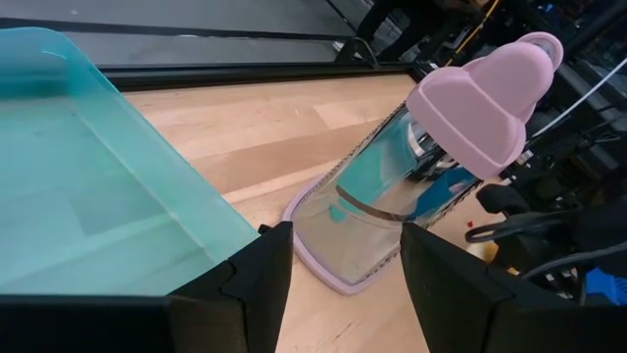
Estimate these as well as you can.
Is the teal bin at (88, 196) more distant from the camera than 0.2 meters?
Yes.

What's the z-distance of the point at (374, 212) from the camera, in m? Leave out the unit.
0.253

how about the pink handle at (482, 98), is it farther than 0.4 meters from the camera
No.

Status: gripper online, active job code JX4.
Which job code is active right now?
JX4

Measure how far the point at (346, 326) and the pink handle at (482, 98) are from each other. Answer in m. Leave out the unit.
0.227

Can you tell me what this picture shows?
Black gripper fingers are in front of a clear container with pink ends on a wooden surface, with a translucent teal bin to the left and dark equipment and cables to the right.

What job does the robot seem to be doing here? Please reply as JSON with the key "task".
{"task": "handling a clear container with pink ends near a teal bin"}

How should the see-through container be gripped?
Gently, without squeezing its clear walls

